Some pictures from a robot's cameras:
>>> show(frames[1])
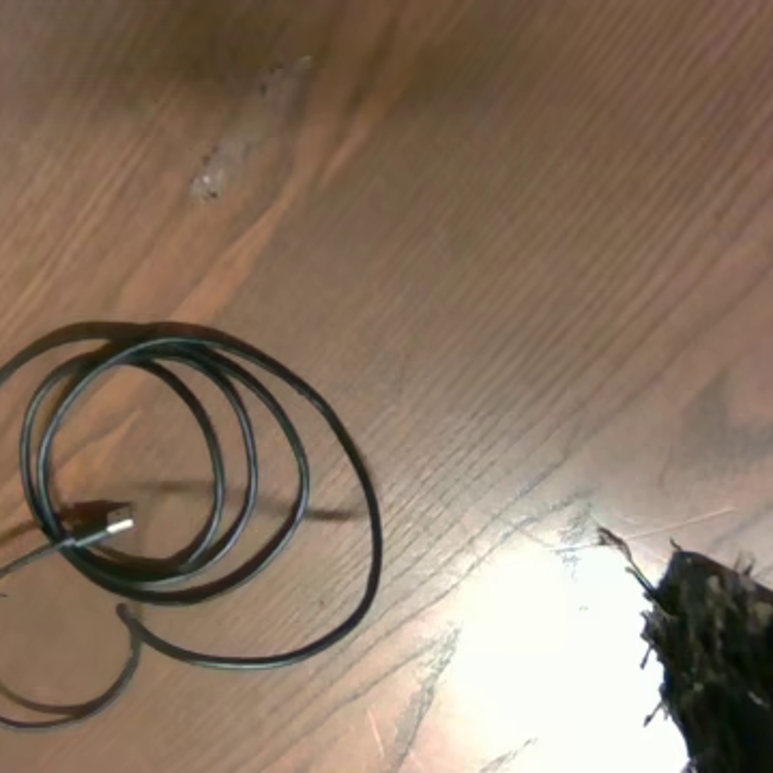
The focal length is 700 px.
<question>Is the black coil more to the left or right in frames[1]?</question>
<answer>Left.</answer>
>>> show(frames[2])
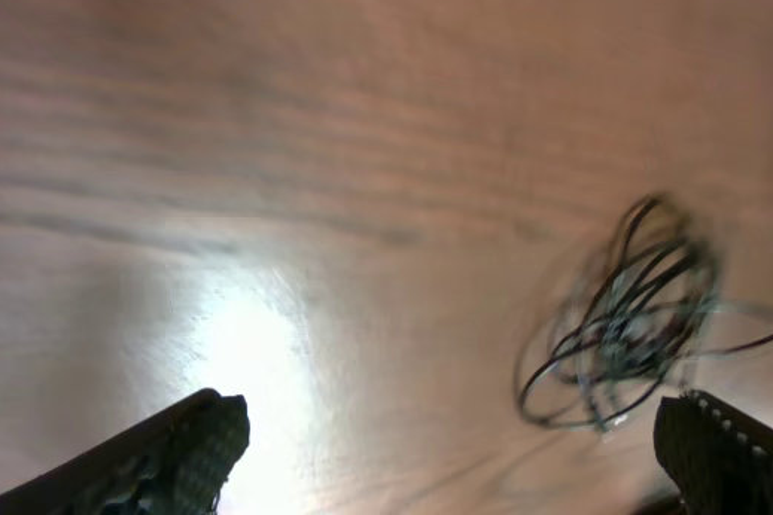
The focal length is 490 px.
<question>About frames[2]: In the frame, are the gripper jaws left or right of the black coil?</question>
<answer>Left.</answer>
